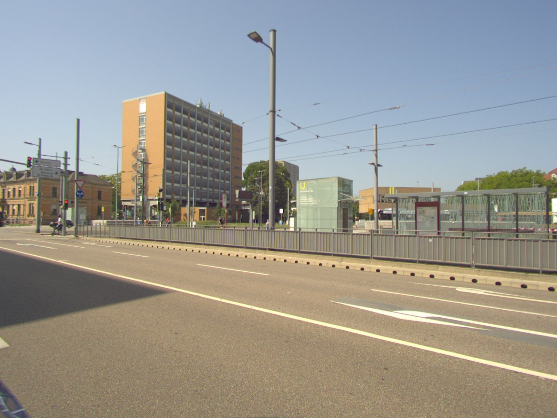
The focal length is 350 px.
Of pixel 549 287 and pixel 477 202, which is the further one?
pixel 477 202

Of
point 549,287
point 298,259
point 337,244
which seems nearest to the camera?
point 549,287

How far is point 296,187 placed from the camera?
2660 centimetres

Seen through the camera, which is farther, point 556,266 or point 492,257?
point 492,257

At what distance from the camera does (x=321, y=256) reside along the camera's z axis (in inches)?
484

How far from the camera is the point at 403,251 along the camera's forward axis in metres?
10.6

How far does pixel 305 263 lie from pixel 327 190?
537 inches

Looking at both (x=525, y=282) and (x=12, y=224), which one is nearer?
(x=525, y=282)

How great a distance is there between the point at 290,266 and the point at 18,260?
906 centimetres

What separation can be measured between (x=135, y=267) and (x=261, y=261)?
4576 millimetres

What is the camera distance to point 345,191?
1020 inches

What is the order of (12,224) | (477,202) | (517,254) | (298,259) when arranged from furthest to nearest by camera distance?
(12,224), (477,202), (298,259), (517,254)

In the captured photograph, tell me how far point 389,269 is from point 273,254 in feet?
15.7

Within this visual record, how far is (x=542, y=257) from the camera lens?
855 centimetres

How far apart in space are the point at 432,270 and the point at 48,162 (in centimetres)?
2973

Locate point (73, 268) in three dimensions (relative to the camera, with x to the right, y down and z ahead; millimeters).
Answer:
(-5714, 1618, 9489)

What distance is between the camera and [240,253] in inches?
579

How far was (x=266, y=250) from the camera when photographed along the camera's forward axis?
14.3 m

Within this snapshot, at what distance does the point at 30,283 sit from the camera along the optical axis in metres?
7.52

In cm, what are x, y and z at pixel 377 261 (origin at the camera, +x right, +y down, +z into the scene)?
(307, 158, 1092)

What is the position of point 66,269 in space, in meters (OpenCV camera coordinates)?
(-5.92, 1.63, 9.48)

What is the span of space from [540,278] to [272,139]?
966cm

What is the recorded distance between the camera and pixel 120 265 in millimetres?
10526
